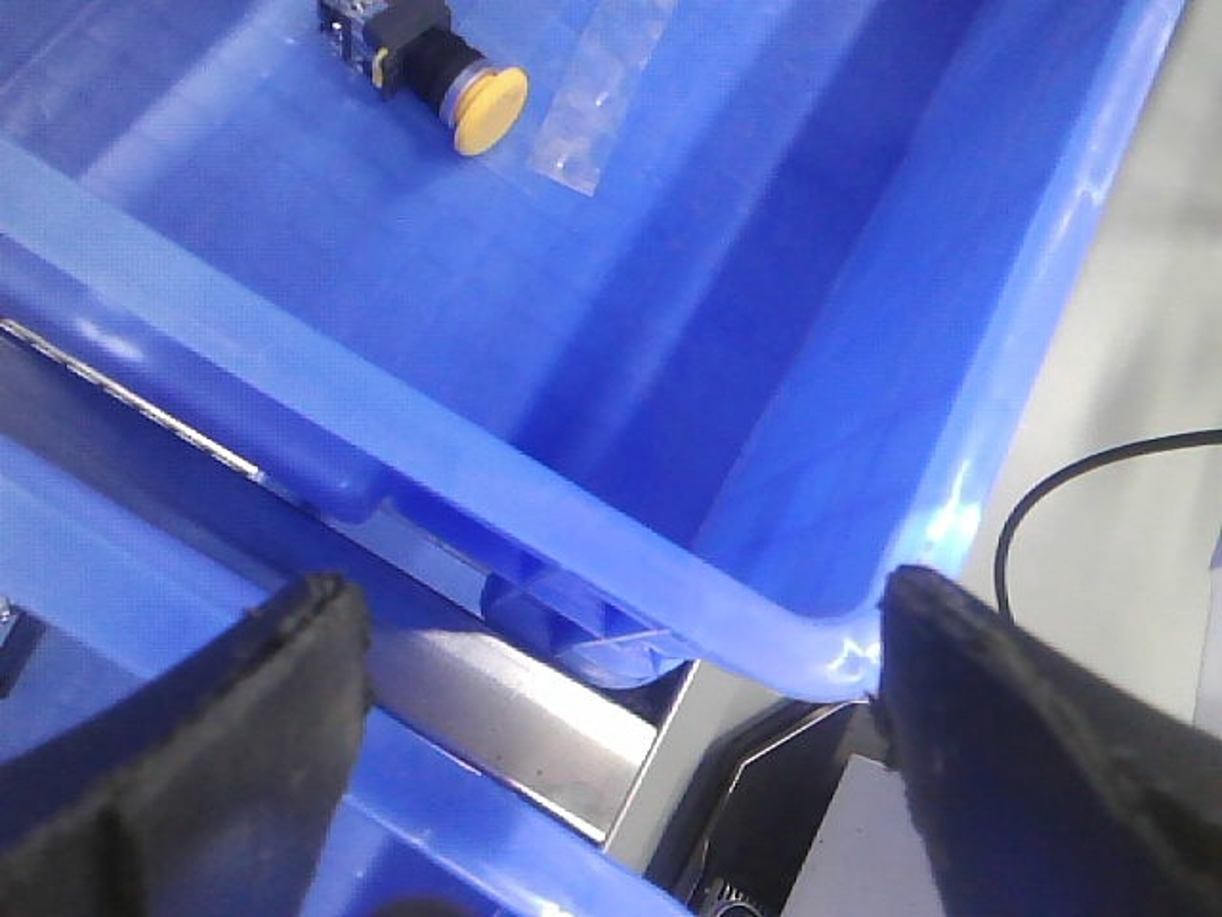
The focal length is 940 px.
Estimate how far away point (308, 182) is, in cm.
34.5
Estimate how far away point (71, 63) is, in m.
0.319
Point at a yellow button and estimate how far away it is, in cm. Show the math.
Pixel: (489, 106)
Opposite edges: (455, 142), (524, 74)
Size in the image = √((524 − 455)² + (142 − 74)²) = 97 px
Actual size ≈ 3.6 cm
Depth = focal length × actual size / size in the image = 940 × 3.6 / 97 = 34.9 cm
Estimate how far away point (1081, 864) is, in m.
0.076
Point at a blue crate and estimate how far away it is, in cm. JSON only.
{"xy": [684, 400], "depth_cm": 34.7}
